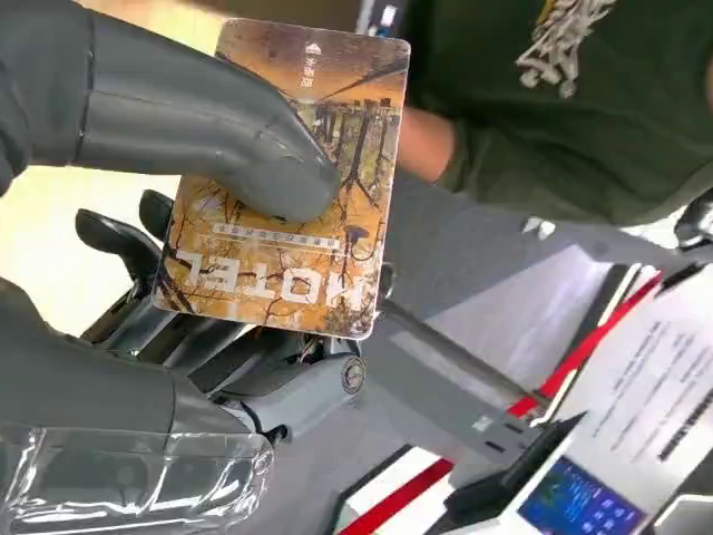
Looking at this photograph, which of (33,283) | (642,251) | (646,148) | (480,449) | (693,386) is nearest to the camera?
(33,283)

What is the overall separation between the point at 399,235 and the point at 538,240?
2.053 m

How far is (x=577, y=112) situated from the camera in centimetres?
63.7

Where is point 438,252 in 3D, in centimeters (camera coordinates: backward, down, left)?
(-263.8, -8.1, -43.5)

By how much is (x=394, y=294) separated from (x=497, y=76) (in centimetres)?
185.6

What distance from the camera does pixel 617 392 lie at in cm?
664.2

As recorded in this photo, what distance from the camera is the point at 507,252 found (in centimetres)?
344.9

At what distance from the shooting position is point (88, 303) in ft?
1.303

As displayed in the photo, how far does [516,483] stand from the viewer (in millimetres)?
1114

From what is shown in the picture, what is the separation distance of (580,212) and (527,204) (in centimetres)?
7.2

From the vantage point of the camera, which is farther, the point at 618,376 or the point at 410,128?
the point at 618,376

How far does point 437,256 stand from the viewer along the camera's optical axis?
2.652 m

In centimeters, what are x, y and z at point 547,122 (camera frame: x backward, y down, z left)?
(-66.1, -19.5, -25.4)

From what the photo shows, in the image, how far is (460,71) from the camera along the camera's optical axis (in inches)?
27.03

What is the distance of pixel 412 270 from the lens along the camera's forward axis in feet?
8.201

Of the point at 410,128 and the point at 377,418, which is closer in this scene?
the point at 410,128

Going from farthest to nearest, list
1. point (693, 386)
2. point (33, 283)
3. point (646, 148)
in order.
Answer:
point (693, 386)
point (646, 148)
point (33, 283)

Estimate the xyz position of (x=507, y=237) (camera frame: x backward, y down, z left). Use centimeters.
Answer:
(-332.2, -19.9, -101.1)

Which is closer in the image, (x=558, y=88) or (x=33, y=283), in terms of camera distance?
(x=33, y=283)

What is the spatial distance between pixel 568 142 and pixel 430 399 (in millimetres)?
905

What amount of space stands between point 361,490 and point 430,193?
7.753 ft

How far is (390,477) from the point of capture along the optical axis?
144.03 inches

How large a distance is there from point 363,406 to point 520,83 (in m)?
1.081
